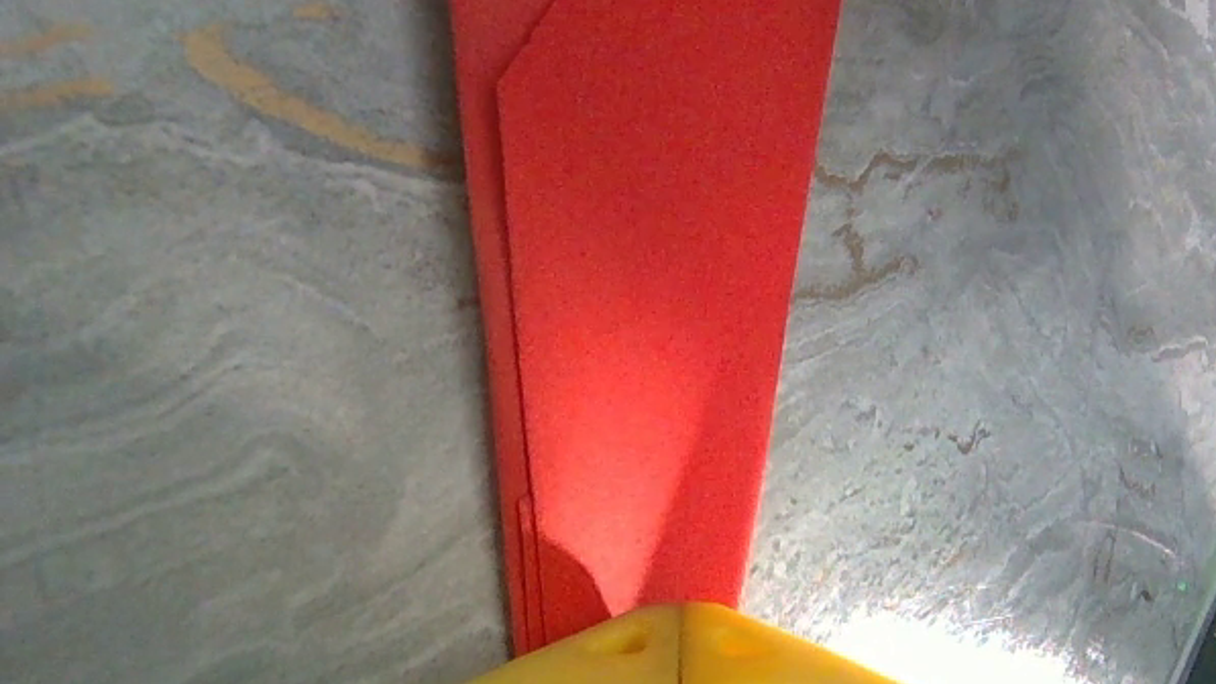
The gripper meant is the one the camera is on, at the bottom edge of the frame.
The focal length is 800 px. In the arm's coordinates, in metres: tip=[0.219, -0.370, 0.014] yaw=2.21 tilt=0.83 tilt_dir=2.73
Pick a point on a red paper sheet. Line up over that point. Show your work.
Red paper sheet: at (644, 9)
Where the gripper would land: (650, 641)
Gap right in the image ~ -0.006 m
Gap up in the image ~ 0.071 m
Image right, in the arm's axes = (cos(yaw), sin(yaw)) = (cos(2.21), sin(2.21)) = (-0.597, 0.803)
Image up, in the arm's axes = (-sin(yaw), cos(yaw)) = (-0.803, -0.597)
Move = gap right * image right + gap up * image up = -0.006 * (-0.597, 0.803) + 0.071 * (-0.803, -0.597) = (-0.053, -0.047) m
Goal = tip + move = (0.219, -0.370) + (-0.053, -0.047) = (0.166, -0.417) m
Length of the move = sqrt((-0.053)**2 + (-0.047)**2) = 0.071 m
Lined up already (within 0.02 m)? 0.071 >= 0.02, so no
